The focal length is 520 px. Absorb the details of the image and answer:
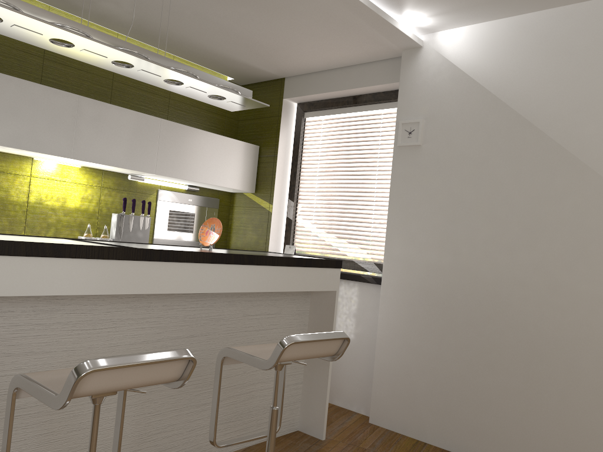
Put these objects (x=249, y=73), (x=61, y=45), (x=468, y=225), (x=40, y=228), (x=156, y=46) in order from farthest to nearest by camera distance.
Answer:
(x=249, y=73) > (x=156, y=46) > (x=40, y=228) > (x=468, y=225) > (x=61, y=45)

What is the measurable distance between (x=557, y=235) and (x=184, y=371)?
7.52 ft

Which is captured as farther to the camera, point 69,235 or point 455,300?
point 69,235

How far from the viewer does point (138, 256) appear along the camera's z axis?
2.21m

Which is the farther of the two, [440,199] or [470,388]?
[440,199]

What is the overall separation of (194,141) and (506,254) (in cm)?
251

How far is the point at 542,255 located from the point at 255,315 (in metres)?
1.71

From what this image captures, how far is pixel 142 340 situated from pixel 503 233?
7.11ft

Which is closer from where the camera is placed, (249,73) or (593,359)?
(593,359)

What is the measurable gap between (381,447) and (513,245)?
149 centimetres

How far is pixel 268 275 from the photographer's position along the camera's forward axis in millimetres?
2824

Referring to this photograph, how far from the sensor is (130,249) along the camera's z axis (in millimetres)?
2181

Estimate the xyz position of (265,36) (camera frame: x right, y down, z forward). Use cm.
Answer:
(-25, -136, 373)

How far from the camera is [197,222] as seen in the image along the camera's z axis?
15.4 ft

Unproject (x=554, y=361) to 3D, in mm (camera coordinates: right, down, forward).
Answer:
(1425, 762, 2943)

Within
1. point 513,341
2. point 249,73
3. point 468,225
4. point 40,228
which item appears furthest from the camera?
point 249,73

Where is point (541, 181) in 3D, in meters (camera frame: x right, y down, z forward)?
(1.41, -0.26, 3.07)

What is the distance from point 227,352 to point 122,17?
2.61m

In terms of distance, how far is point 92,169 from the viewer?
393cm

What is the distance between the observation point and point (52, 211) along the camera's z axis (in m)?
3.72

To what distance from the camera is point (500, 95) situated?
129 inches

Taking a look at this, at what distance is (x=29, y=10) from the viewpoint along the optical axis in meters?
2.10

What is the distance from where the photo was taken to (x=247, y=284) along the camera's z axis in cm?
271
